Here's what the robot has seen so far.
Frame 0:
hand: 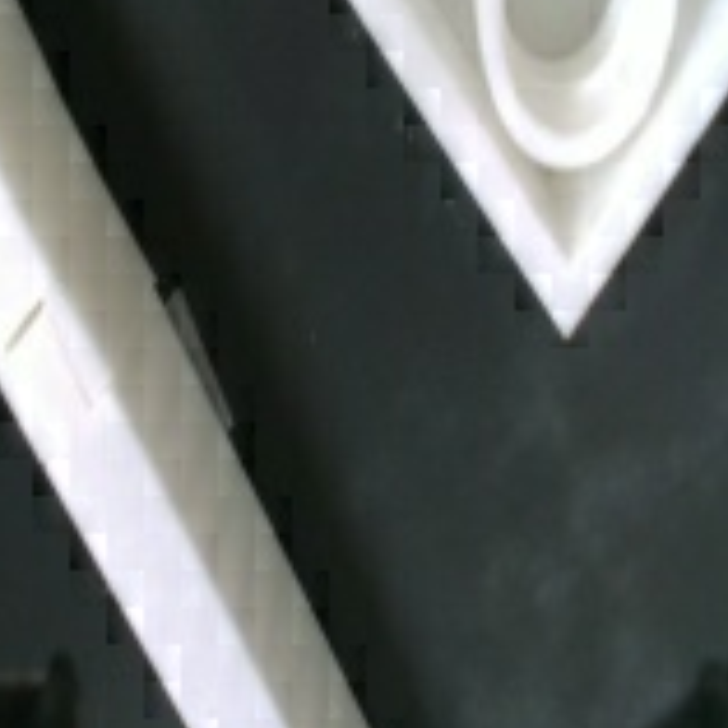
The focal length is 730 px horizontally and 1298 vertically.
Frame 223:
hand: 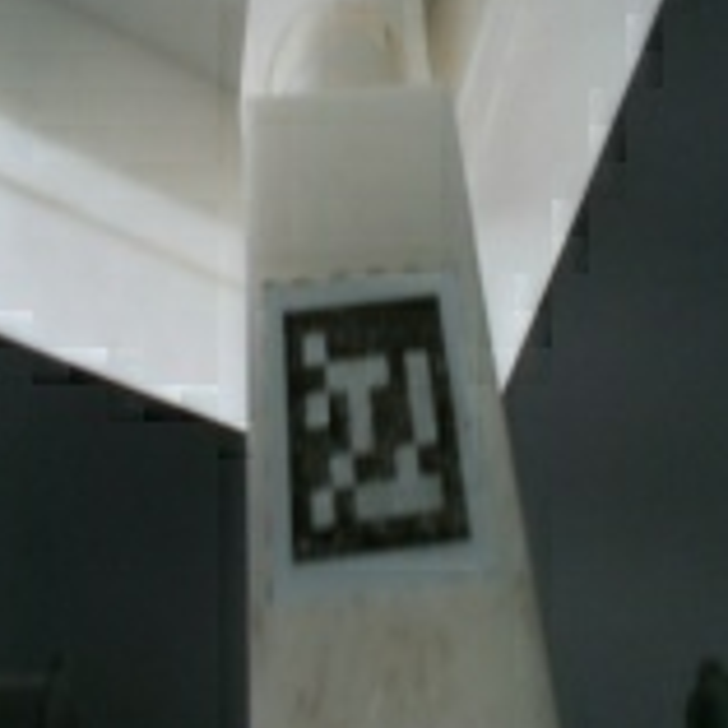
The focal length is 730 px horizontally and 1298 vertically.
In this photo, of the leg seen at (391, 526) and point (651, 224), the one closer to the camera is the leg seen at (391, 526).
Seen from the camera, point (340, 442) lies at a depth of 87 mm.
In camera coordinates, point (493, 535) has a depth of 83 mm.
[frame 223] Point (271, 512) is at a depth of 83 mm.
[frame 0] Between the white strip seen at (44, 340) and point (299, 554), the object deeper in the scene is point (299, 554).
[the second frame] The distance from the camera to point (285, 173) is 102 mm.
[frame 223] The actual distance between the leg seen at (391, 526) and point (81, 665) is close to 178 mm.
